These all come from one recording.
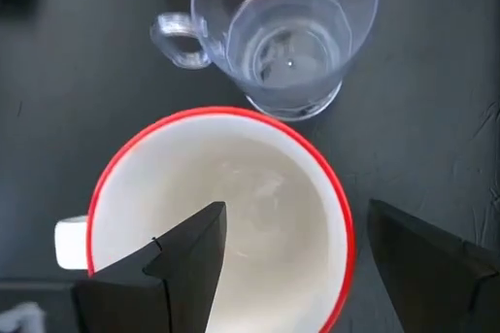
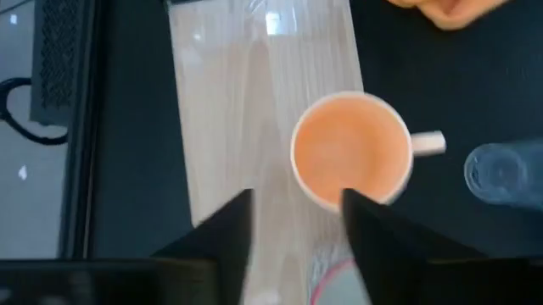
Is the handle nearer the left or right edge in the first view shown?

left

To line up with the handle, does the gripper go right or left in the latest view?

right

